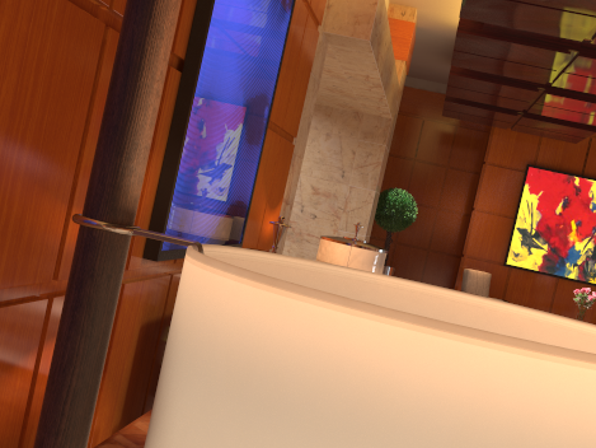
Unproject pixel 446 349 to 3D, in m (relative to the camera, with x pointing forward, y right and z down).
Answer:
(0.49, 0.06, 0.05)

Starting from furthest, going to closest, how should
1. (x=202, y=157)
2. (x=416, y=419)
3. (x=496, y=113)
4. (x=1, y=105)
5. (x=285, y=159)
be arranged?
1. (x=496, y=113)
2. (x=285, y=159)
3. (x=202, y=157)
4. (x=1, y=105)
5. (x=416, y=419)

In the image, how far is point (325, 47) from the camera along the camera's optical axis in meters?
8.90

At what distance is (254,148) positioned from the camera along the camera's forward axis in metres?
5.94

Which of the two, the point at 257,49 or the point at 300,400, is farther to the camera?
the point at 257,49

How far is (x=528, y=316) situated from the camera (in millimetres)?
764

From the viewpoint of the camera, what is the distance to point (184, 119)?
4.21m

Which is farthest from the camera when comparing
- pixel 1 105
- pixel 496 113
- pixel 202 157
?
pixel 496 113

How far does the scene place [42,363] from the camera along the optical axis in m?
3.30

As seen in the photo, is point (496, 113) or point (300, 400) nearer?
point (300, 400)

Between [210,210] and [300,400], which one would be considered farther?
[210,210]

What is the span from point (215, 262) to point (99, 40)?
8.96 ft

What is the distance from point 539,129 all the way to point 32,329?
1479cm

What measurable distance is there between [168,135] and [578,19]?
17.8 feet

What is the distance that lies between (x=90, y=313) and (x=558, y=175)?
742 inches

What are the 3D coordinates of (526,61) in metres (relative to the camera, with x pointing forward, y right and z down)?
(11.27, 2.26, -1.60)

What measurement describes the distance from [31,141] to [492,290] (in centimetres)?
1680

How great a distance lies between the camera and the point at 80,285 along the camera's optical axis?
625mm

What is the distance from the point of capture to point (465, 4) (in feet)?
30.0

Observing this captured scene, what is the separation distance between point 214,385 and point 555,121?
1599 cm

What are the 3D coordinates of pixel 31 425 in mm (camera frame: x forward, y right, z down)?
(3314, -796, 600)

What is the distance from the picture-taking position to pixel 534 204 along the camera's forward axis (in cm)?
1895

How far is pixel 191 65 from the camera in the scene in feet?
13.8
